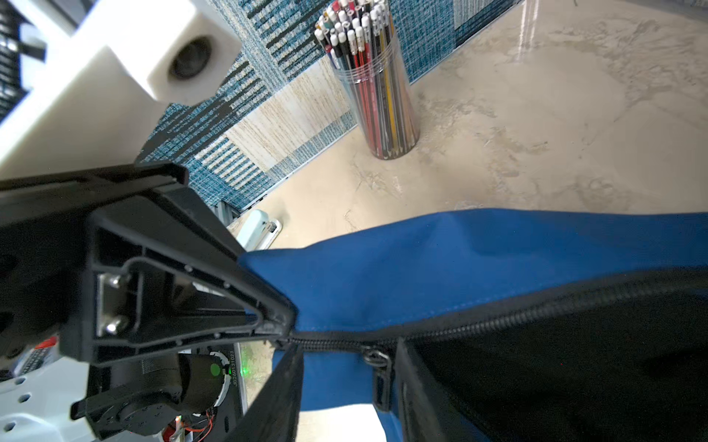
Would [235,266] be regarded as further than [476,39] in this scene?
No

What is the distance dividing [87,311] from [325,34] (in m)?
0.285

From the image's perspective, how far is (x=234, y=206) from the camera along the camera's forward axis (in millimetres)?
560

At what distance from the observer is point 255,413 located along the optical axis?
0.061m

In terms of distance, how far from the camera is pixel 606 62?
31.7cm

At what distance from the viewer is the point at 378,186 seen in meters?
0.382

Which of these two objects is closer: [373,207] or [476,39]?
[373,207]

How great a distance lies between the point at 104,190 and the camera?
9.9 centimetres

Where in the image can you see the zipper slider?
(373, 355)

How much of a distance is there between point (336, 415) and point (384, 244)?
251 mm

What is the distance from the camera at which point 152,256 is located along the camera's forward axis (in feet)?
0.304

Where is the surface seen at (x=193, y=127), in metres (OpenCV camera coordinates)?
(-0.268, -0.145, 0.425)

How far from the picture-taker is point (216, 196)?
52.7cm

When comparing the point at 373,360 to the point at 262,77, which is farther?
the point at 262,77

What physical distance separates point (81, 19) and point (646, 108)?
45.9cm

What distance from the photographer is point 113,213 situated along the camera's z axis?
0.090 m

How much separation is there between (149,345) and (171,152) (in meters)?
0.431

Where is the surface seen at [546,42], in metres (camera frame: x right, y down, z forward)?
(0.290, -0.243, 0.368)
